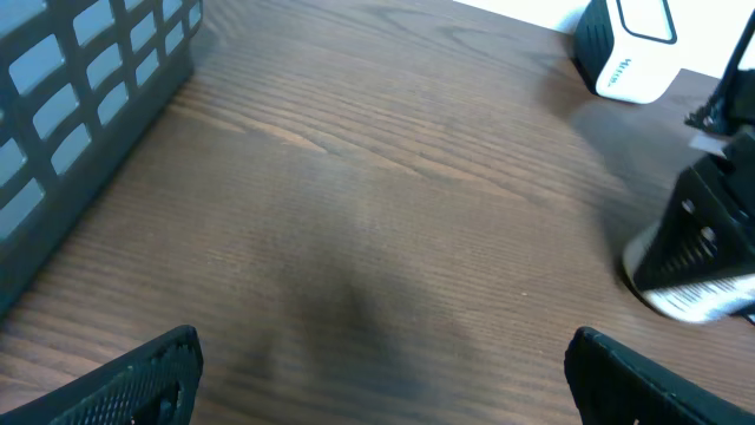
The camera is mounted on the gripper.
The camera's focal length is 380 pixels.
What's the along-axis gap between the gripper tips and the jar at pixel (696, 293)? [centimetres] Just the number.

11.1

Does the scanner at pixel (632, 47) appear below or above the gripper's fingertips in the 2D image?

above

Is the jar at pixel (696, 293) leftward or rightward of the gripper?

right

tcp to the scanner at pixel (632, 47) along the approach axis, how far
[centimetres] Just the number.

36.0

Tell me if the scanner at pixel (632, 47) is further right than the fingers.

yes

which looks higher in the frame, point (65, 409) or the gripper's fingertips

the gripper's fingertips

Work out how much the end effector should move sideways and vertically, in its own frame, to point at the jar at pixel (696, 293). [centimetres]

right by 18.8; down by 7.0

